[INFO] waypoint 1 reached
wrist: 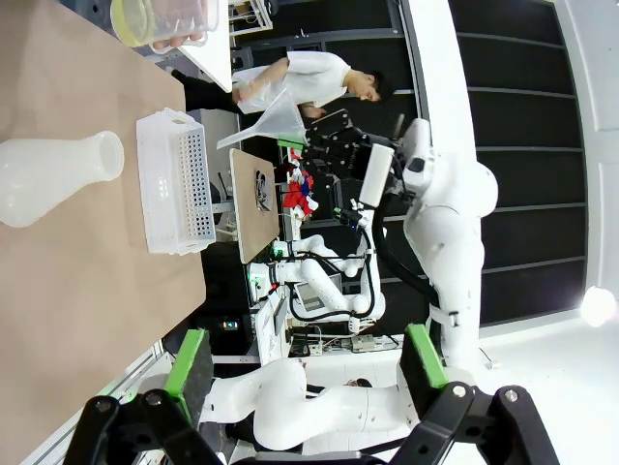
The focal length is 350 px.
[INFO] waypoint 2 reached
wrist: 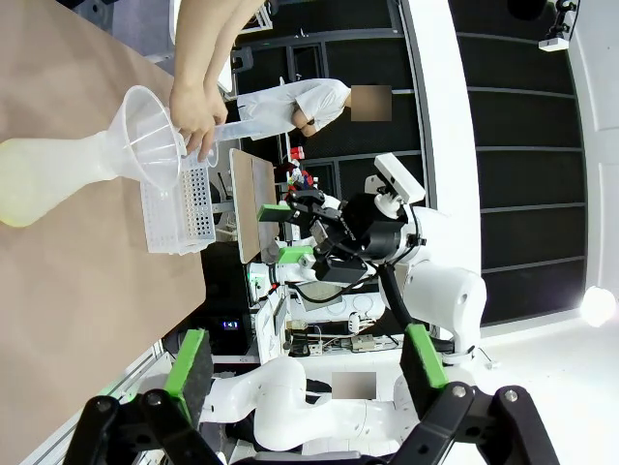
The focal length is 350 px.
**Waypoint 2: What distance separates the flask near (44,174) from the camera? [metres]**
0.27 meters

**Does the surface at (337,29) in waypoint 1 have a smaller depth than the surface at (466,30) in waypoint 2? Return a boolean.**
False

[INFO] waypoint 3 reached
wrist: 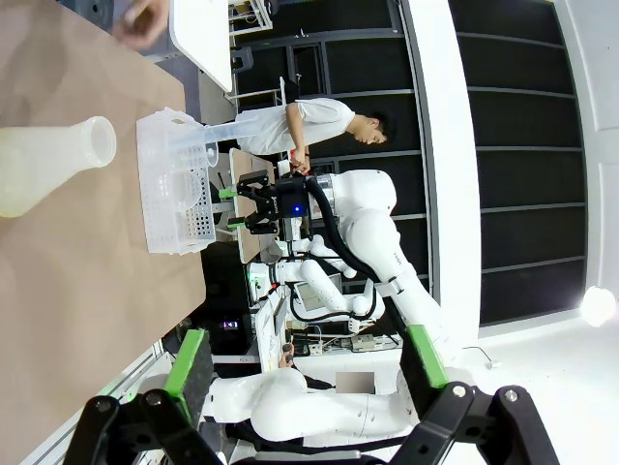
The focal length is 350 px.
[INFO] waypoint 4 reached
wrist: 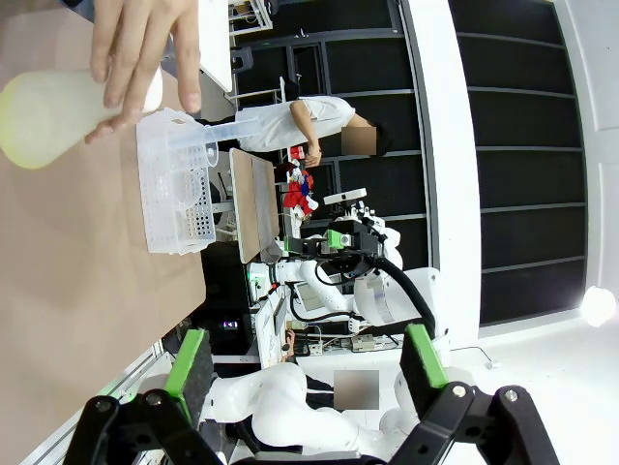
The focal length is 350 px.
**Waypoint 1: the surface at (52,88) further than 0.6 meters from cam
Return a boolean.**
False

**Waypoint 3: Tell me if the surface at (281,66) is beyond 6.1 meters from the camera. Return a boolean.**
False

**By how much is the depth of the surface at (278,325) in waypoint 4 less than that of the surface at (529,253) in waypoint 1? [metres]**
2.12 meters

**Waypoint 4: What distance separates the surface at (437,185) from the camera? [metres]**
4.16 meters

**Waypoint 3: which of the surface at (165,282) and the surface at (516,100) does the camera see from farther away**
The surface at (516,100)

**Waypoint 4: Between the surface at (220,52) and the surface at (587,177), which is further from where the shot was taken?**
The surface at (587,177)

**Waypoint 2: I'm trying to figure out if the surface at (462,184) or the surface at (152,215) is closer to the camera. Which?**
The surface at (152,215)

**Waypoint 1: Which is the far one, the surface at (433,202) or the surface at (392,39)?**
The surface at (392,39)

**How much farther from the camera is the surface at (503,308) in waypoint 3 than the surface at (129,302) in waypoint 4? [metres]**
3.97 meters

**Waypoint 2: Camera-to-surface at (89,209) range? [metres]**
0.46 meters

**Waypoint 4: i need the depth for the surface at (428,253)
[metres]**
4.66 meters

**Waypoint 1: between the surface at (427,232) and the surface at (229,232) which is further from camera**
The surface at (229,232)

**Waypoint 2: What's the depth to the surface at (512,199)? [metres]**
4.30 meters

